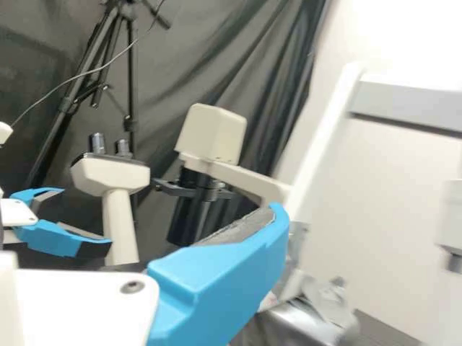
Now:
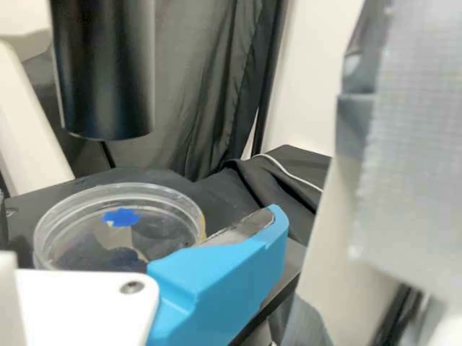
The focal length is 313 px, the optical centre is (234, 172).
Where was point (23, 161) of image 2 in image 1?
[123, 246]
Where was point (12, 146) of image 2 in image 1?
[120, 238]
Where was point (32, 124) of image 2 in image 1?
[130, 228]
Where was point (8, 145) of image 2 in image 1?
[118, 237]
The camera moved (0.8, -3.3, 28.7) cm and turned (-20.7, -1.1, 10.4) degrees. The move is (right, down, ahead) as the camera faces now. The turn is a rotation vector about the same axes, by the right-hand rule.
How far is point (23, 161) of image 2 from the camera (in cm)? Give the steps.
Match in image 1: (123, 246)
Lens distortion: small
Without the rotation = (123, 246) rotated by (20.7, 1.1, -10.4) degrees = (137, 150)
Disparity in x = 137 - 23 = 114 px
Pixels from centre = 137 - 234 = -97 px
Depth = (focal length × move right - pixels from centre × move ahead) / disparity = (313 × 0.8 - (-97) × 28.7) / 114 = (250.4 - (-2783.9)) / 114 = 3034.3 / 114 = 26.6 cm
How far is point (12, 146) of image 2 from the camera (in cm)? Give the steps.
Match in image 1: (120, 238)
Lens distortion: small
Without the rotation = (120, 238) rotated by (20.7, 1.1, -10.4) degrees = (132, 143)
Disparity in x = 132 - 12 = 120 px
Pixels from centre = 132 - 234 = -102 px
Depth = (focal length × move right - pixels from centre × move ahead) / disparity = (313 × 0.8 - (-102) × 28.7) / 120 = (250.4 - (-2927.4)) / 120 = 3177.8 / 120 = 26.5 cm
